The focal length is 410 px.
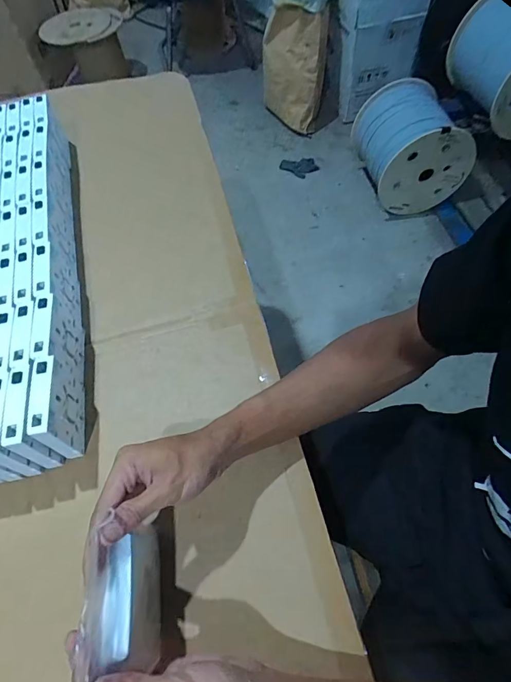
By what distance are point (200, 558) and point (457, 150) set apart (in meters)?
1.51

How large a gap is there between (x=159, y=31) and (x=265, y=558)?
8.812ft

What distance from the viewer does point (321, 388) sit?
42.2cm

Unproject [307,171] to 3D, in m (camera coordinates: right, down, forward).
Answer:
(0.226, -0.736, 1.776)

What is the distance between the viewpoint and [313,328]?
4.503 ft

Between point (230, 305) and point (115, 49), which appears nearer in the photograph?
point (230, 305)

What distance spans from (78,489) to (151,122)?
0.80 meters

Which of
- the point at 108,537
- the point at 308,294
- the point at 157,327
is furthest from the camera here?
the point at 308,294

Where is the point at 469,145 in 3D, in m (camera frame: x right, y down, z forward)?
(0.722, -0.659, 1.386)

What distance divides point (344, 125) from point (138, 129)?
1.28 meters

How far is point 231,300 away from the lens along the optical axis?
1.801ft

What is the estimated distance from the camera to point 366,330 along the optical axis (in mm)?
456

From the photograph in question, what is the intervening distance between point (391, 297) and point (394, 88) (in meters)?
0.79

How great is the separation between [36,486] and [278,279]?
1135mm

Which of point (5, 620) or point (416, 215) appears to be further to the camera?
point (416, 215)

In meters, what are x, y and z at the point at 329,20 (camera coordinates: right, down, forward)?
(0.308, -1.340, 1.715)

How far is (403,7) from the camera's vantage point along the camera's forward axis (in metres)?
1.60

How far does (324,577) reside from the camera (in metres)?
0.39

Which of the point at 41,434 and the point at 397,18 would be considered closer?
the point at 41,434

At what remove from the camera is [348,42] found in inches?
68.20

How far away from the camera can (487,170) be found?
5.525 ft

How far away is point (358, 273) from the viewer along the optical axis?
1484mm

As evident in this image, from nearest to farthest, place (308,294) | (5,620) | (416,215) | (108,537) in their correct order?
(108,537)
(5,620)
(308,294)
(416,215)
